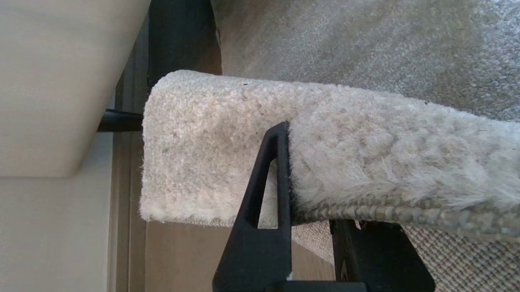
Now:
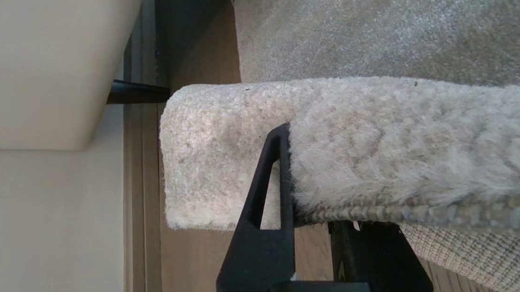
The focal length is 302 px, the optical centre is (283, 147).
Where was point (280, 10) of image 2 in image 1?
[261, 59]
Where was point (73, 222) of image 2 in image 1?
[57, 249]
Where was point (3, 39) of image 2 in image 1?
[0, 86]
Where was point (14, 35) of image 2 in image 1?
[12, 82]
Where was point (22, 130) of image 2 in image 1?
[12, 160]
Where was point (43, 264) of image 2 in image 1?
out of view
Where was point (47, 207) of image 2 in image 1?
[32, 234]
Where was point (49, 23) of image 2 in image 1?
[45, 72]
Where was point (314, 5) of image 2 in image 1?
[290, 59]
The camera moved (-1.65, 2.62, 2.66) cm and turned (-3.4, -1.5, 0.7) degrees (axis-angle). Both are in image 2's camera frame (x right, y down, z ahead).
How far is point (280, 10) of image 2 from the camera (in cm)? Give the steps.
In image 1: (261, 59)
Lens distortion: small
With the camera's turn undone = (261, 59) rotated by (3.4, 1.5, -0.7) degrees = (267, 40)
Shift in y = 40 - 10 = 30 px
Pixels from centre = 40 - 147 = -107 px
Depth = (focal length * move down - pixels from centre * move ahead) / shift = (302 * 2.62 - (-107) * 2.66) / 30 = (791.24 - (-284.62)) / 30 = 1075.86 / 30 = 35.9 cm
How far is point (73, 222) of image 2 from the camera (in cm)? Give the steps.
In image 1: (57, 249)
Lens distortion: small
With the camera's turn undone = (57, 249) rotated by (3.4, 1.5, -0.7) degrees = (74, 230)
Shift in y = 230 - 222 = 8 px, too small to triangulate
Depth ≈ 63.4 cm
